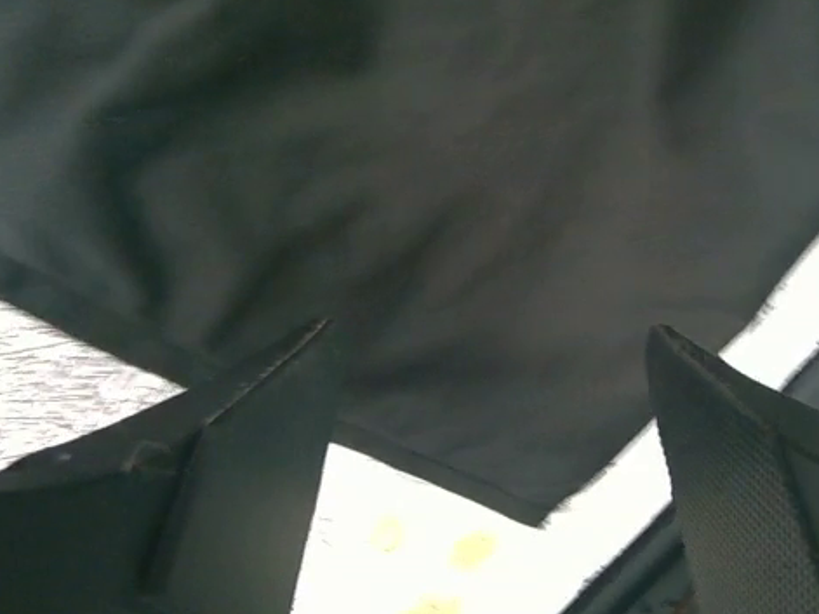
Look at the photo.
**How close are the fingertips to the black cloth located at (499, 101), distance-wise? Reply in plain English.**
The gap from the gripper tips to the black cloth located at (499, 101) is around 7.5 cm.

